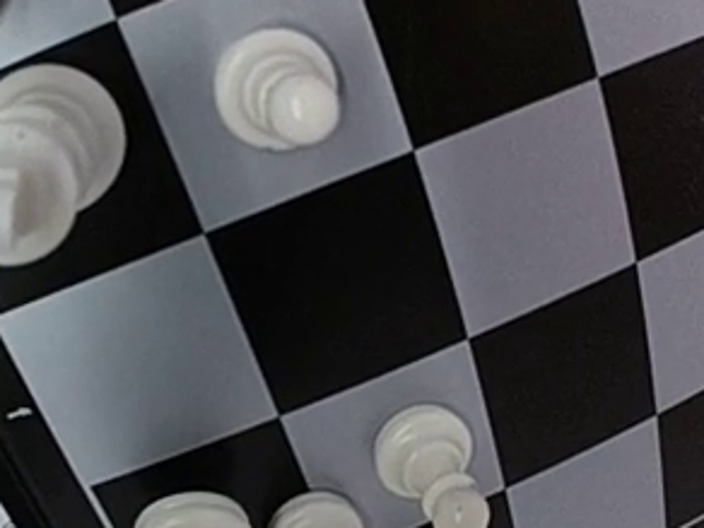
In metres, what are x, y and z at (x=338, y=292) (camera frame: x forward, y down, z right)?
(0.120, 0.004, -0.002)

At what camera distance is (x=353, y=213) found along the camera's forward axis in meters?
0.116

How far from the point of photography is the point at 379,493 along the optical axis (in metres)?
0.133

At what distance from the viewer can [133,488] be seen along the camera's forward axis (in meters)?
0.122

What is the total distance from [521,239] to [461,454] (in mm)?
34

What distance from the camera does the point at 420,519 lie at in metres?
0.137

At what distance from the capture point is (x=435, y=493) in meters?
0.115

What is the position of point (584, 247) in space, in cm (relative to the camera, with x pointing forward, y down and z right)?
(12.8, -0.3, 3.7)

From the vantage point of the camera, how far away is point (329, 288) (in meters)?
0.119

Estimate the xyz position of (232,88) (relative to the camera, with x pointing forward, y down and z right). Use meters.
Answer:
(0.102, -0.022, -0.015)

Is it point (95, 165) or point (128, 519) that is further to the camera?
point (128, 519)

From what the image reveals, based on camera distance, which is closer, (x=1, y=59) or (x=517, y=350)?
(x=1, y=59)

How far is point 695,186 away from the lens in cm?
13.1

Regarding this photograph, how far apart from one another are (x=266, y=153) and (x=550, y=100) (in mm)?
43

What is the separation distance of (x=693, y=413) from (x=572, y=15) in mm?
78

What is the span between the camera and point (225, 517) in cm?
11.4

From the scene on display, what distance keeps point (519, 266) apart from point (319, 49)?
4.6 cm

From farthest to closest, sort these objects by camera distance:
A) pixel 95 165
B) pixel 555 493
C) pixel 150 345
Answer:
pixel 555 493 → pixel 150 345 → pixel 95 165

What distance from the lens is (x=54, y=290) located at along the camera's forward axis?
10.9 centimetres

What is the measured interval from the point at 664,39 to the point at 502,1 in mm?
29

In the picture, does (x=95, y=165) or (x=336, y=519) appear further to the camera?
(x=336, y=519)

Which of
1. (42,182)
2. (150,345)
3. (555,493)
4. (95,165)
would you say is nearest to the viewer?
(42,182)

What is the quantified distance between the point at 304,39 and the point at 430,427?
0.062m
